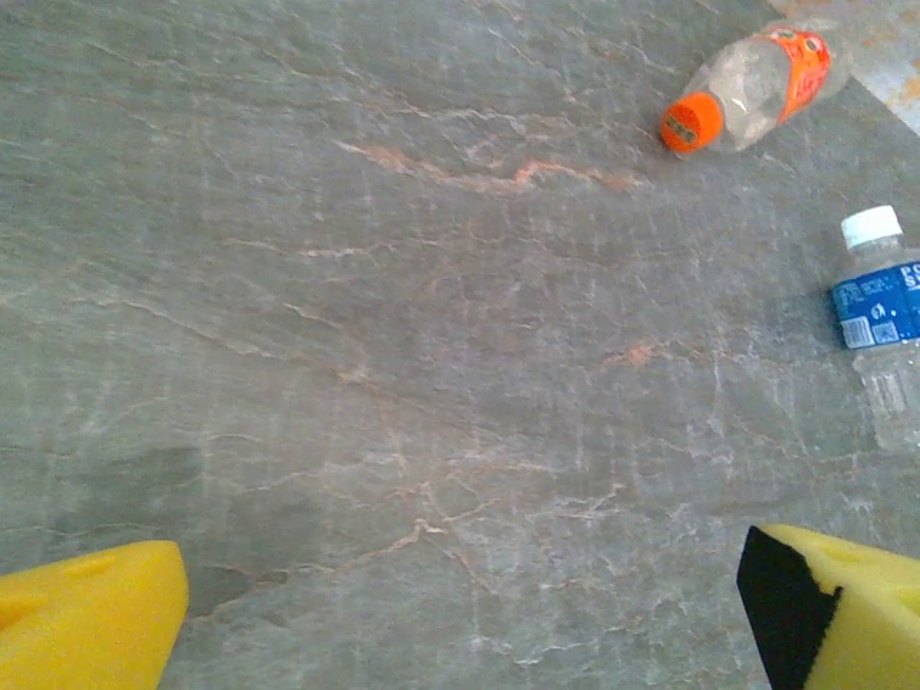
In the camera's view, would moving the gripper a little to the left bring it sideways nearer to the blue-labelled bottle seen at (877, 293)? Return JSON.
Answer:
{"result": "no"}
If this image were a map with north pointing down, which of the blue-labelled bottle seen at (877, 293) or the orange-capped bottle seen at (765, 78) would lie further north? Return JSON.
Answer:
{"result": "the blue-labelled bottle"}
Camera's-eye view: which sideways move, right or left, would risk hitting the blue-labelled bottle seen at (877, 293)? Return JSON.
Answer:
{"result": "right"}
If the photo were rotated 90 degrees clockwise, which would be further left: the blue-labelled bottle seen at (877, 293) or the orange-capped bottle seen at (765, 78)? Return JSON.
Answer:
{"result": "the blue-labelled bottle"}
